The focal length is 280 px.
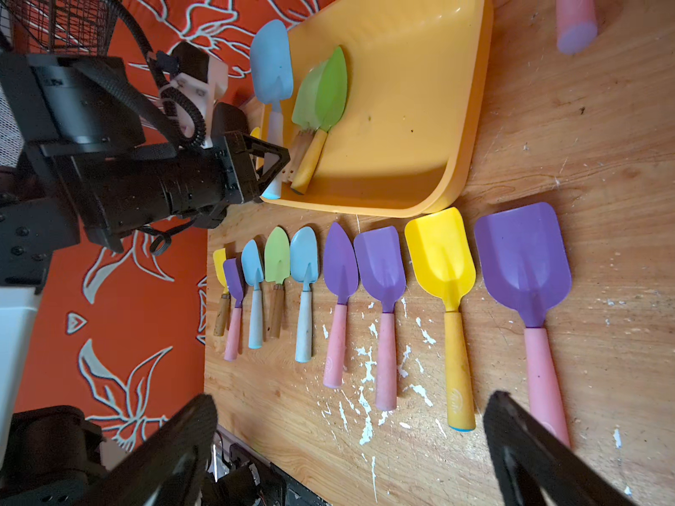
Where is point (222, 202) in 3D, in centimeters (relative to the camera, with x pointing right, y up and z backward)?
(-13.5, 5.6, -34.0)

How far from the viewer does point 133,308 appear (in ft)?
2.377

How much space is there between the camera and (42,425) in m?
0.314

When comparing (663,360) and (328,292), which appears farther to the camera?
(328,292)

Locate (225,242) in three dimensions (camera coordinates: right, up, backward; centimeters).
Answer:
(-28.2, 2.7, -73.3)

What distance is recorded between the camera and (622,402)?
208 millimetres

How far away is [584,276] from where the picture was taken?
228 mm

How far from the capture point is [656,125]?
200mm

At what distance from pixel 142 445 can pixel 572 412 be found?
30.1cm

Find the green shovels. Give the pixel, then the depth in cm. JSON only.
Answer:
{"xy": [327, 92], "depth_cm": 44.4}

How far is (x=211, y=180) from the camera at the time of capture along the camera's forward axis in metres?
0.314

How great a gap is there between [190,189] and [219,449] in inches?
24.85

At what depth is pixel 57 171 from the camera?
236 mm

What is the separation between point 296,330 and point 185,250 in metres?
0.488

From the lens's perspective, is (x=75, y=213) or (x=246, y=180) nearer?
(x=75, y=213)

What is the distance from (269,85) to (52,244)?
0.941 ft

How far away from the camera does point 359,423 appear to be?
393mm
